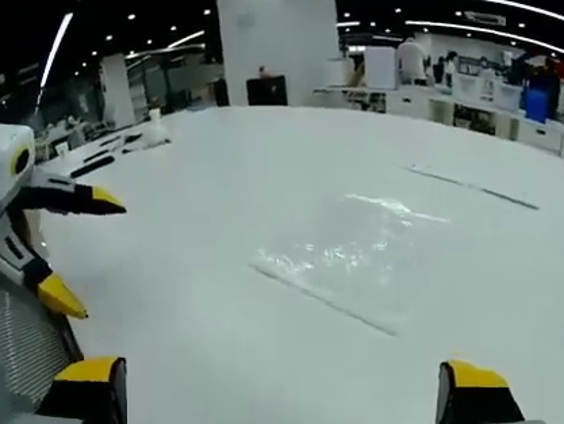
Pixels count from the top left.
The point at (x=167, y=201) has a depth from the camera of 471 mm.
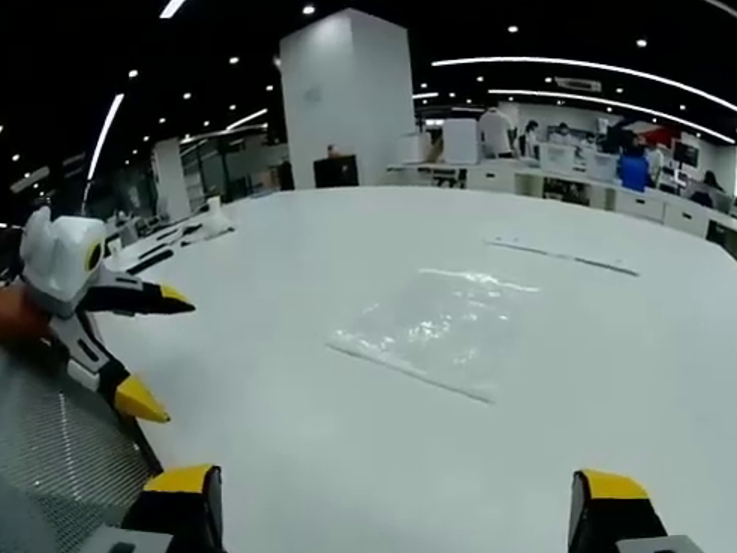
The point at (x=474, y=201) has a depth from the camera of 924 mm.
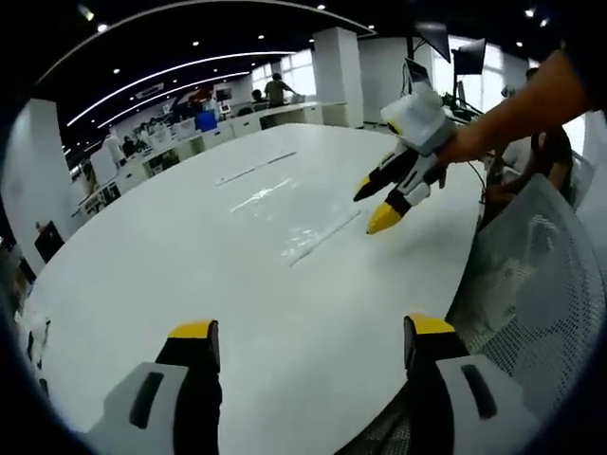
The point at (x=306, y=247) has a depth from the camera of 291 mm.
